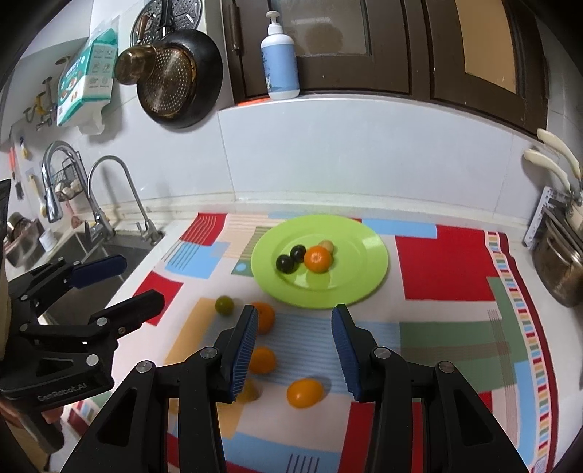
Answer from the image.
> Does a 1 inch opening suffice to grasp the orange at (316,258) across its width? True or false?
False.
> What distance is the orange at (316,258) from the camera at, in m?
Roughly 0.320 meters.
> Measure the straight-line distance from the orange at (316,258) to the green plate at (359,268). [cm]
Roughly 7.0 centimeters.
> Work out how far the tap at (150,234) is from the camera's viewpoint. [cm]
The tap at (150,234) sits about 47.1 centimeters away.
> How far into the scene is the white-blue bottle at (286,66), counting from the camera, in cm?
The camera is 28.6 centimeters from the white-blue bottle at (286,66).
